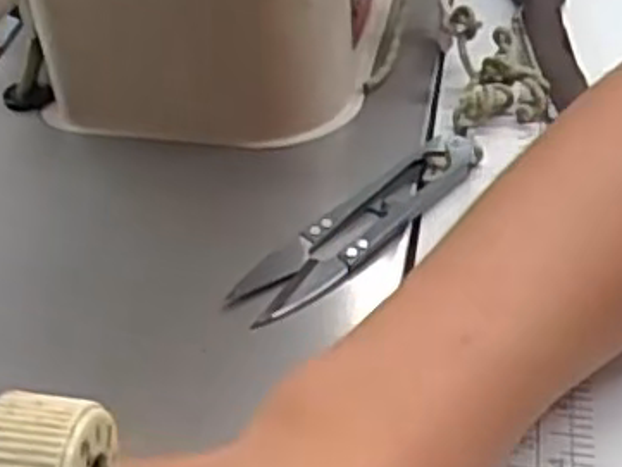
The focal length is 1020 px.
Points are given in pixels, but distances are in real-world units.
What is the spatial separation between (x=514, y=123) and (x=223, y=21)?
116mm

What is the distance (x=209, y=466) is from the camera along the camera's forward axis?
20.4 centimetres

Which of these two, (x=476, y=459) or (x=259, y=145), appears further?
(x=259, y=145)

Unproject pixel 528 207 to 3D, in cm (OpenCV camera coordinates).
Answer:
(5.6, -0.7, 26.1)

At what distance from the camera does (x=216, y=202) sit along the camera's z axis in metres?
0.345

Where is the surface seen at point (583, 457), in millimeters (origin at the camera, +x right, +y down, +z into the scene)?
(72, 59, 265)

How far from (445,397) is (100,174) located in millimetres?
176

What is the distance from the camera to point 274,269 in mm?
317

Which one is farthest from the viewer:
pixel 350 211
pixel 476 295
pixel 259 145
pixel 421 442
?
pixel 259 145

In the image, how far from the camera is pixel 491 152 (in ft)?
1.178

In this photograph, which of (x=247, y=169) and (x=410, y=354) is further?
(x=247, y=169)

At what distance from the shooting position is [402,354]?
0.235 meters

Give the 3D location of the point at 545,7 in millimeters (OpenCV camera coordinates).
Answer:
(99, -95, 427)

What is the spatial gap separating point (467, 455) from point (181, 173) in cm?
17.2

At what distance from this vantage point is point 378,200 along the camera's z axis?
336 millimetres

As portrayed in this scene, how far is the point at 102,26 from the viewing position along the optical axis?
1.155 ft

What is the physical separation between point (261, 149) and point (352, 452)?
0.171 m

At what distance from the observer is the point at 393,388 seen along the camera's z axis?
227mm

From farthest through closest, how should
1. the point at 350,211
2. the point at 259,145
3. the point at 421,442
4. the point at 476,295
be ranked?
1. the point at 259,145
2. the point at 350,211
3. the point at 476,295
4. the point at 421,442

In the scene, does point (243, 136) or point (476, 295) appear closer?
point (476, 295)

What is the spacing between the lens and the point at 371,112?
0.382 m

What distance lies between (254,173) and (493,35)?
0.346 ft

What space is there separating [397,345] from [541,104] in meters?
0.168
